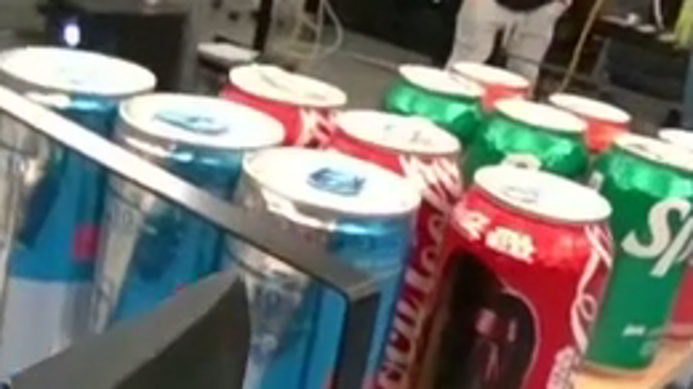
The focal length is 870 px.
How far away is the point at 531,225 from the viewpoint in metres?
0.311

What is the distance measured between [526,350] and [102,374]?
0.834ft

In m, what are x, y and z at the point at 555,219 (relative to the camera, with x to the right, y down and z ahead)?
(0.077, 0.009, 0.309)

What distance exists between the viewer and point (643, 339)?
17.65 inches

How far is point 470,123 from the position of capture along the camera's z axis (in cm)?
46.8

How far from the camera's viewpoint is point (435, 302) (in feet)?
1.112

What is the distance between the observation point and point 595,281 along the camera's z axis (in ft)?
1.040

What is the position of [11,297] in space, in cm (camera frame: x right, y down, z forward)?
(-11.4, 3.5, 31.8)

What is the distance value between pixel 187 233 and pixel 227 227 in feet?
0.189

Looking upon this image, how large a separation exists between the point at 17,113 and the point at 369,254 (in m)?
0.114

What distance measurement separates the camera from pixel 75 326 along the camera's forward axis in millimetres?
318

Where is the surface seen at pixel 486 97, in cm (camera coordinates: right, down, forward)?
(8.9, -6.1, 53.7)

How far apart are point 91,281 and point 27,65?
0.076 meters

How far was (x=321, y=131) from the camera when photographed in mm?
374

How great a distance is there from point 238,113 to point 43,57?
0.241 ft

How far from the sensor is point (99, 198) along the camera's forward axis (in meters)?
0.301

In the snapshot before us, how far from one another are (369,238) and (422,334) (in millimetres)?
123

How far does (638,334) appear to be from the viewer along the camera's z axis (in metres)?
0.447
